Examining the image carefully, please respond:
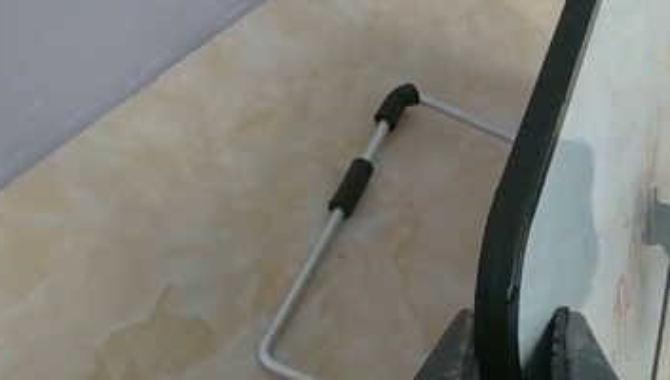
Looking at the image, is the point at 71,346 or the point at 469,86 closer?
the point at 71,346

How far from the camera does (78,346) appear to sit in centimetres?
29.4

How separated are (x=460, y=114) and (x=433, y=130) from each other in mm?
17

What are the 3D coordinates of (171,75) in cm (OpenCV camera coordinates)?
(-6.5, -4.8, 36.9)

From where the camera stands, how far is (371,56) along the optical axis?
0.41 metres

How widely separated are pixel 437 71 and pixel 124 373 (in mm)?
208

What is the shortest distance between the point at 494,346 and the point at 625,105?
0.09 meters

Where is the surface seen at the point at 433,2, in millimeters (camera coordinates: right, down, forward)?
(54, -99, 441)

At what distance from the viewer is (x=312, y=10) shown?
1.352 feet

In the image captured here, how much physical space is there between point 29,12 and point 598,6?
20.4cm

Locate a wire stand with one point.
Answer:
[352, 189]

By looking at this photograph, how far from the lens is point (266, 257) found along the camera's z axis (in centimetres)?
32.9

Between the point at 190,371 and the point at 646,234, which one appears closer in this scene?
the point at 646,234

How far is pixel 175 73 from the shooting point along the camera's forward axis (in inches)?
14.55

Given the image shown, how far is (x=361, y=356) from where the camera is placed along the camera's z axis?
0.31 metres

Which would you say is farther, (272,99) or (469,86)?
(469,86)

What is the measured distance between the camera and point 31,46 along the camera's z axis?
30.1 cm

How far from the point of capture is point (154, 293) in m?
0.31
